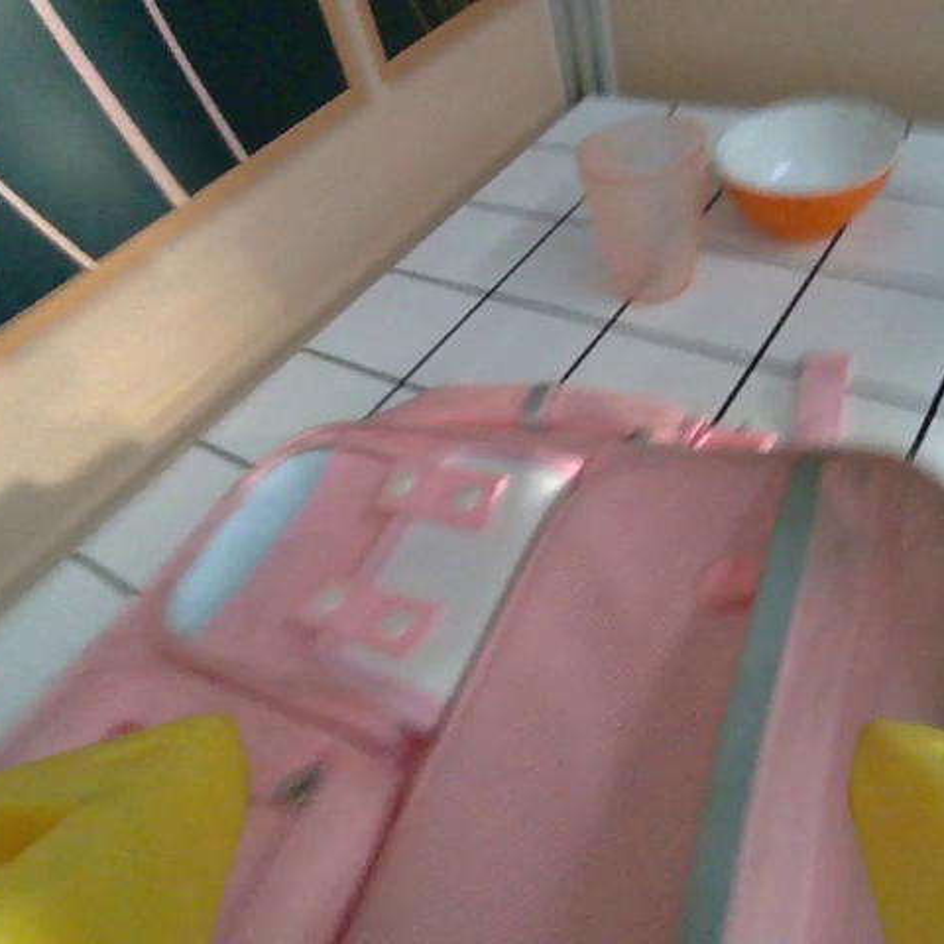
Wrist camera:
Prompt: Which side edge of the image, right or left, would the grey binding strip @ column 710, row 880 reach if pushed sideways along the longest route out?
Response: left

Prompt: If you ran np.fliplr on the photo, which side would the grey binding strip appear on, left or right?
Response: left

